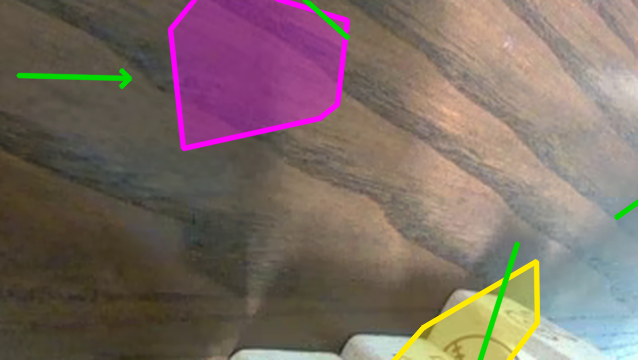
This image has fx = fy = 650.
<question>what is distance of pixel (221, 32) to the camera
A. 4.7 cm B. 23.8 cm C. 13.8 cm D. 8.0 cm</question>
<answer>D</answer>
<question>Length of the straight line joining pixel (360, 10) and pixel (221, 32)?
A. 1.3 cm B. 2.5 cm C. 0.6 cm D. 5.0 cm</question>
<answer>B</answer>
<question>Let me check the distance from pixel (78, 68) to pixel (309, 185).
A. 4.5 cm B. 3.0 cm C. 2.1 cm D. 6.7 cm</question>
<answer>A</answer>
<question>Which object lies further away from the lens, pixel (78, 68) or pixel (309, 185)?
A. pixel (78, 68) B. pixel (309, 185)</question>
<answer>B</answer>
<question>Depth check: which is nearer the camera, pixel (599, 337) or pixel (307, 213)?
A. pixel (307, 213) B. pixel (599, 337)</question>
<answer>A</answer>
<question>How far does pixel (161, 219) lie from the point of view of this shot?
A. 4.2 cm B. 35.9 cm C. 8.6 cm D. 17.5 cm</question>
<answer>C</answer>
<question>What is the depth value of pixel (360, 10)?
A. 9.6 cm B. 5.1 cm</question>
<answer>A</answer>
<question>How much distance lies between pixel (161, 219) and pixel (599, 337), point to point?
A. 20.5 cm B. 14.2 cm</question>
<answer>A</answer>
